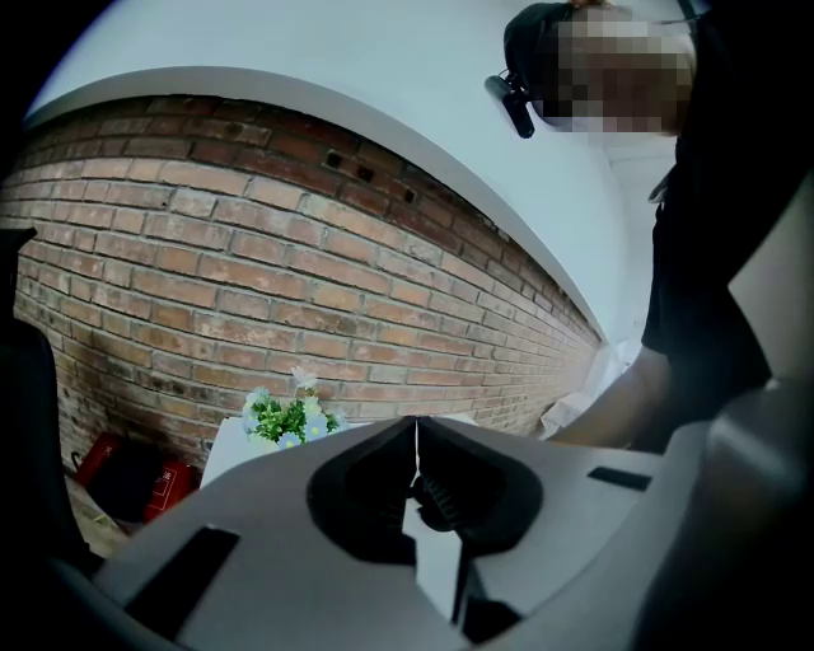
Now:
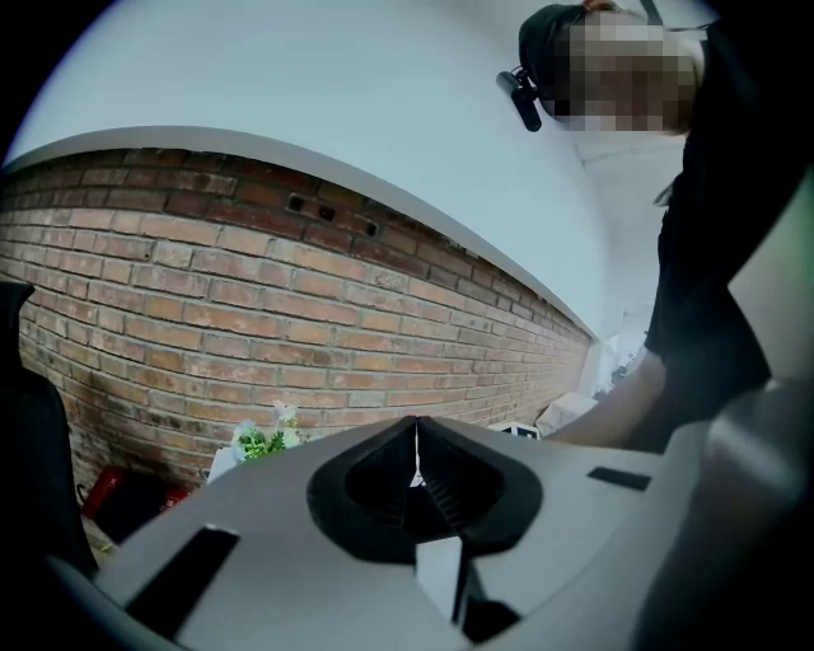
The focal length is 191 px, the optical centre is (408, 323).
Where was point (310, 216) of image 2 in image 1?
[348, 175]
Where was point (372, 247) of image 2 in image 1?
[408, 214]
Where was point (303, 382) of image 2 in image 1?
[324, 350]
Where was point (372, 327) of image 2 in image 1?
[401, 298]
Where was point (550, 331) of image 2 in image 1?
[565, 327]
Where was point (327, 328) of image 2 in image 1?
[355, 294]
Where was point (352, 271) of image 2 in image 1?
[387, 237]
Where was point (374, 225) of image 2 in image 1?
[412, 193]
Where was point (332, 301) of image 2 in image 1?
[363, 266]
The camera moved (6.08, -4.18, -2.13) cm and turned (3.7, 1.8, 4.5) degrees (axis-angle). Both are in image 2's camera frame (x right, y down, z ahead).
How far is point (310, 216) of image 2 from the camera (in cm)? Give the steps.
In image 1: (348, 175)
Lens distortion: too large to triangulate
Estimated depth ≈ 39.0 cm
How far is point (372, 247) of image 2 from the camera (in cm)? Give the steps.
In image 1: (408, 214)
Lens distortion: too large to triangulate
Estimated depth ≈ 47.8 cm
